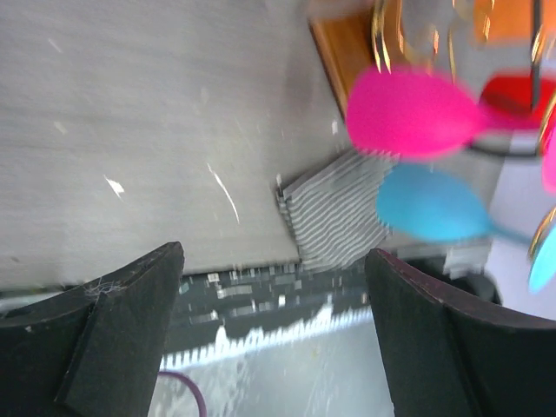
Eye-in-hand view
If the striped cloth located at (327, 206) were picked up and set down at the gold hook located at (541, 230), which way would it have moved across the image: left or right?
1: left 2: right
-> 2: right
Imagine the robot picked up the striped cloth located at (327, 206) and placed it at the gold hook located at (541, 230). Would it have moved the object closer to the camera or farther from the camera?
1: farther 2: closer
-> 2: closer
